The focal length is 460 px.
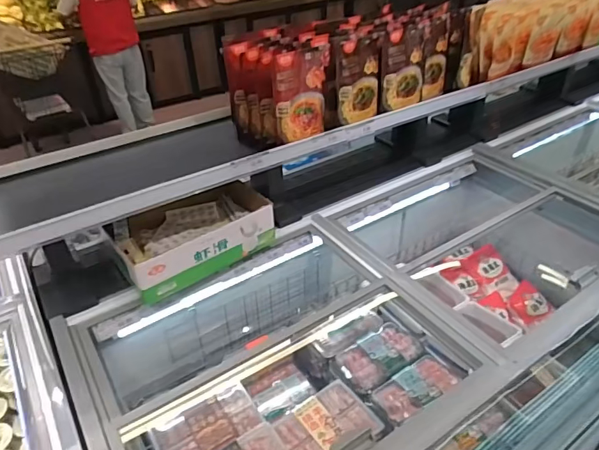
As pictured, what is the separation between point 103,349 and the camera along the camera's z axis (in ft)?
3.528

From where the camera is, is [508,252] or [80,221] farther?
[508,252]

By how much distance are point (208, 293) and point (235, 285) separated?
0.076m

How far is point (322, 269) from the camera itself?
1.381 metres

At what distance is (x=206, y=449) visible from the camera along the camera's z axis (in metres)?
1.042

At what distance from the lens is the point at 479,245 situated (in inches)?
65.14

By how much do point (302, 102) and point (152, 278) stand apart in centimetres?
53.8

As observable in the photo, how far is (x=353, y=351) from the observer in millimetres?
1273

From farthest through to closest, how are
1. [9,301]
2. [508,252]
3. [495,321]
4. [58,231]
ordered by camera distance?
[508,252] → [495,321] → [9,301] → [58,231]

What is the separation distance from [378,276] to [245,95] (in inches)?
21.99

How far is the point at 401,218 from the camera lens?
154.8 centimetres

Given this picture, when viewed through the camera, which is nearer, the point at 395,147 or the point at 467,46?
the point at 467,46

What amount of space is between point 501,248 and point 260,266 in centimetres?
88.8

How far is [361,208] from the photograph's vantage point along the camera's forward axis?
4.580 feet

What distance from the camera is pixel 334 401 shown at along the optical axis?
44.83 inches

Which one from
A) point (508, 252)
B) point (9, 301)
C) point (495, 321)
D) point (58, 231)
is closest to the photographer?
point (58, 231)

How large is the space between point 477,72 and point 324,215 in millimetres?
703

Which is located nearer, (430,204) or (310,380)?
(310,380)

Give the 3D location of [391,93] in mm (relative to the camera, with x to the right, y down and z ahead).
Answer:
(251, -361, 1249)

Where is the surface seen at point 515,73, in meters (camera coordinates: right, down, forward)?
(0.722, -0.506, 1.526)

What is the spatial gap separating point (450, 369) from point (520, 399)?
196 millimetres

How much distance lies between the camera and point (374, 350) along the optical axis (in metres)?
1.261

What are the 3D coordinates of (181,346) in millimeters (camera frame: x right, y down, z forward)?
(-314, 321, 1209)
